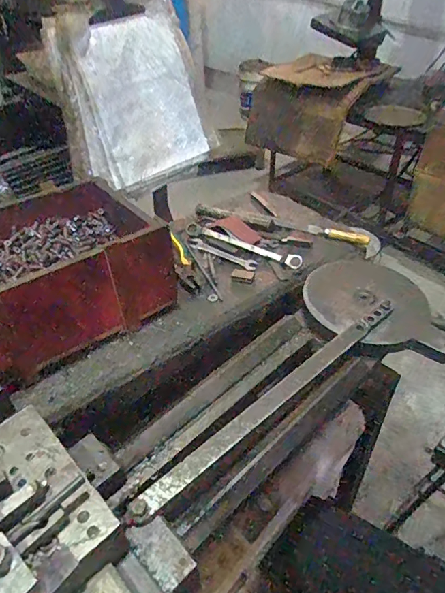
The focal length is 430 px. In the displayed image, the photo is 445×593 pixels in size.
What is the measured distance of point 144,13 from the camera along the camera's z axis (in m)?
0.788

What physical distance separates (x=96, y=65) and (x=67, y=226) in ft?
0.953

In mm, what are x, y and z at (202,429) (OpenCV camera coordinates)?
(-25, 171, 547)

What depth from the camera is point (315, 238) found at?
84.8cm

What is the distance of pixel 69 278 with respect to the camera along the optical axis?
67.0 centimetres

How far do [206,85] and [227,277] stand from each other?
0.410 m

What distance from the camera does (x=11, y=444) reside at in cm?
44.4

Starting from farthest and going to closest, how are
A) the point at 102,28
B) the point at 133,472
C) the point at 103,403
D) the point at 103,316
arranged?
the point at 102,28, the point at 103,316, the point at 103,403, the point at 133,472

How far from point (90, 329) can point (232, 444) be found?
0.294 meters

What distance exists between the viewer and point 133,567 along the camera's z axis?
1.321 feet

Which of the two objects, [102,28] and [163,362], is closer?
[163,362]

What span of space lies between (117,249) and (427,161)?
0.541m

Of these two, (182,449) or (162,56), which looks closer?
(182,449)

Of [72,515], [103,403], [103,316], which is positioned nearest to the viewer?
[72,515]

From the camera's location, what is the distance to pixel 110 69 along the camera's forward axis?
762mm

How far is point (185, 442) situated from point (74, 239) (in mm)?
373

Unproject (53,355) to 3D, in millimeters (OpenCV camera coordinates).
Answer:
(-246, 85, 617)

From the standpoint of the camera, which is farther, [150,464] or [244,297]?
[244,297]

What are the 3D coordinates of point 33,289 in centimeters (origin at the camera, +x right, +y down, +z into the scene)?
(-28.6, -1.1, 64.0)

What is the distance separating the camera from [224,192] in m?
1.024

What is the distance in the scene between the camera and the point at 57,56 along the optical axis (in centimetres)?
70.2

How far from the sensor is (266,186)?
3.248 ft

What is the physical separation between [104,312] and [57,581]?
388 millimetres
